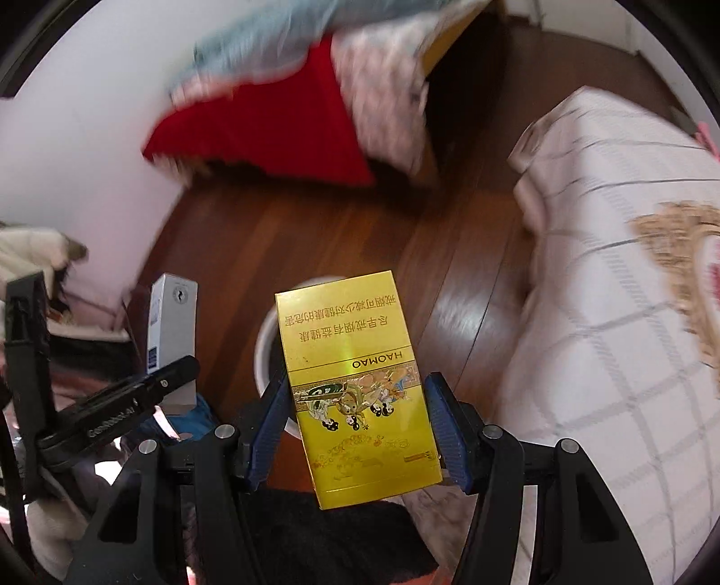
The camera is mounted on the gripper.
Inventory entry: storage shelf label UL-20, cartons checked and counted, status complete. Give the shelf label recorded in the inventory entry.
UL-20
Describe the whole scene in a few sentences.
A black gripper holds a yellow HAOMAO cigarette pack upside down above a round, white-rimmed container on a dark wooden floor. A white patterned cover with grid lines is on the right, and red, blue and patterned fabrics are draped at the top. A slim white box and some cloth items are on the left.
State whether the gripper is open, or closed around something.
The gripper is closed around a yellow box.
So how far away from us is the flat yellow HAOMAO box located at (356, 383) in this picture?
0.114 meters.
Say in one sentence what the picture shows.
A black gripper is holding a yellow cigarette pack in a room with a dark wooden floor and fabric-covered furniture.
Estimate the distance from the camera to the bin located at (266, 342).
0.433 meters.
